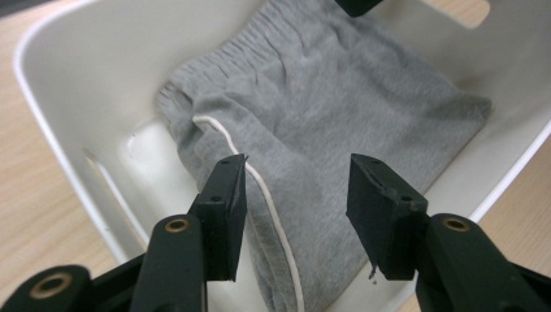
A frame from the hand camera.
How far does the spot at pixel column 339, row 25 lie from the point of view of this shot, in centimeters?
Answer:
Depth: 23.3 cm.
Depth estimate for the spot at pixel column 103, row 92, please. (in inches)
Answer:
Roughly 7.3 in from the viewpoint.
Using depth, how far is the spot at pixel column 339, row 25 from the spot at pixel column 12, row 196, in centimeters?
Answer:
It's about 27.5 cm.
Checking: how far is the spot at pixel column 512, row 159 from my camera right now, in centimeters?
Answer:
I'd say 12.6 cm.
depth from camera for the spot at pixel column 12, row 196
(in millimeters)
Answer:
It's about 194 mm away.
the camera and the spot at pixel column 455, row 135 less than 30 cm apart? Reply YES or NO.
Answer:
YES
